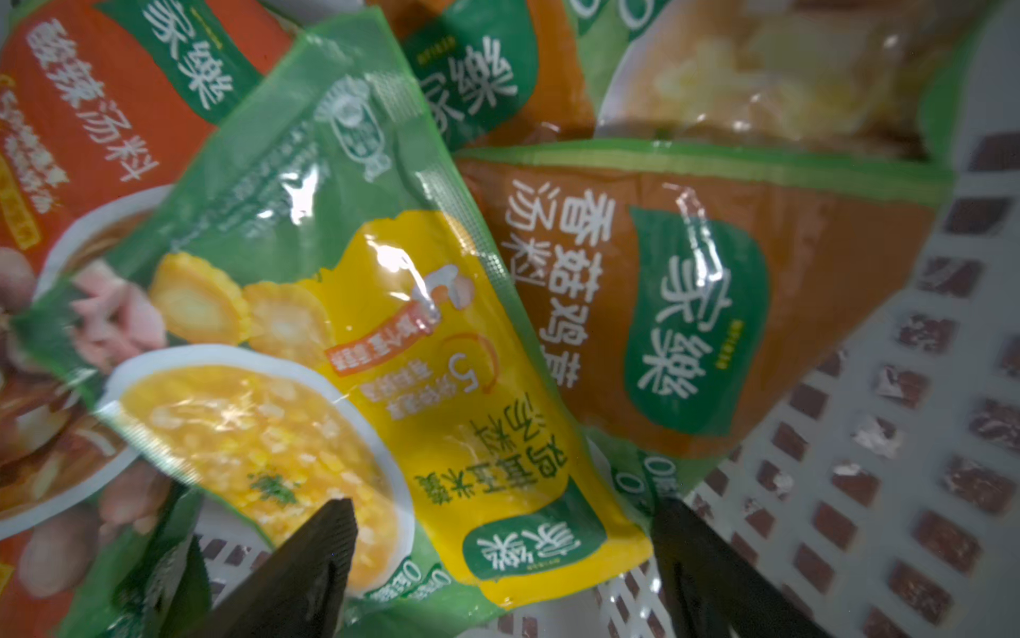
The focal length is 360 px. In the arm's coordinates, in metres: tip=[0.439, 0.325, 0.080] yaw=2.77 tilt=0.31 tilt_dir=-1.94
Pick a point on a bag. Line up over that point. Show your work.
Bag: pixel (348, 373)
Going straight down, the gripper lands at: (503, 510)
Offset right in the picture ≈ -0.039 m
Offset up in the picture ≈ 0.036 m
Picture right, in the arm's axes = (cos(yaw), sin(yaw)) = (cos(2.77), sin(2.77)) = (-0.932, 0.363)
Picture up, in the arm's axes = (-sin(yaw), cos(yaw)) = (-0.363, -0.932)
Move = offset right × picture right + offset up × picture up = -0.039 × (-0.932, 0.363) + 0.036 × (-0.363, -0.932) = (0.023, -0.048) m
Goal = tip + move = (0.439, 0.325) + (0.023, -0.048) = (0.462, 0.277) m
Length of the move = √(0.023² + (-0.048)²) = 0.053 m
Lined up already (within 0.02 m)? 0.053 ≥ 0.02, so no
